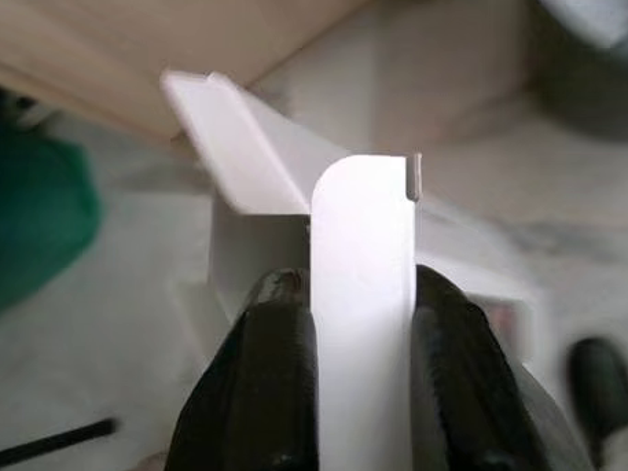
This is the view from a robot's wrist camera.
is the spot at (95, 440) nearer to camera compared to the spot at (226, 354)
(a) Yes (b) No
(b) No
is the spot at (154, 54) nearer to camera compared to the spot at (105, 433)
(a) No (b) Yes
(b) Yes
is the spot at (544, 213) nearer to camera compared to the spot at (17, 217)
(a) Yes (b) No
(a) Yes
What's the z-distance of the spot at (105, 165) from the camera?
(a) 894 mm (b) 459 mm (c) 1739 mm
(a) 894 mm
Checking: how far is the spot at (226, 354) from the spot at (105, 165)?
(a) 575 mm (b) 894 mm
(b) 894 mm
